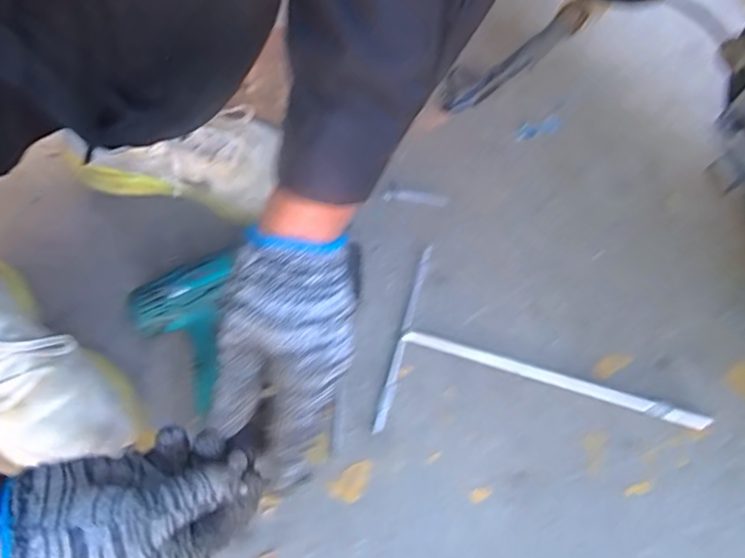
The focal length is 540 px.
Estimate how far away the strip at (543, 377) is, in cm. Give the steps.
Edge pixels: (404, 336), (710, 426)
Physical size ≈ 30.4 cm
Size in the image = √((710 - 404)² + (426 - 336)²) = 319 px
Depth = focal length × physical size / size in the image = 540 × 30.4 / 319 = 51.5 cm
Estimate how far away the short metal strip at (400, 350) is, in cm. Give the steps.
Edge pixels: (429, 244), (376, 433)
Physical size ≈ 19.3 cm
Size in the image = √((429 - 376)² + (433 - 244)²) = 196 px
Depth = focal length × physical size / size in the image = 540 × 19.3 / 196 = 53.2 cm
